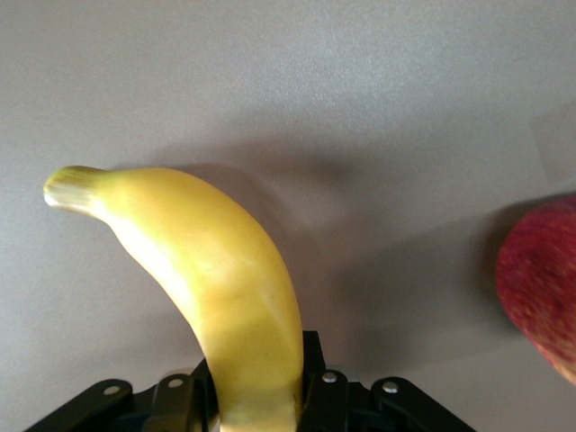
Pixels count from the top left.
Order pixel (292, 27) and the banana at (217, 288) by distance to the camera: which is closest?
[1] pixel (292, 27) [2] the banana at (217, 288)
[2] the banana at (217, 288)
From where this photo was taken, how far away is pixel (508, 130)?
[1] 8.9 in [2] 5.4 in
[2] 5.4 in
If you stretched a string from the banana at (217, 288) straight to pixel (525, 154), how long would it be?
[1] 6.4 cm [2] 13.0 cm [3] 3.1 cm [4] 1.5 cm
[2] 13.0 cm
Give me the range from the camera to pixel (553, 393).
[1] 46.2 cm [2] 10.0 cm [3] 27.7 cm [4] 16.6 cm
[4] 16.6 cm
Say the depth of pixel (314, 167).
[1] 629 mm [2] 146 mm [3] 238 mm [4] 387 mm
[2] 146 mm
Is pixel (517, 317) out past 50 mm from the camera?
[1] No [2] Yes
[2] Yes
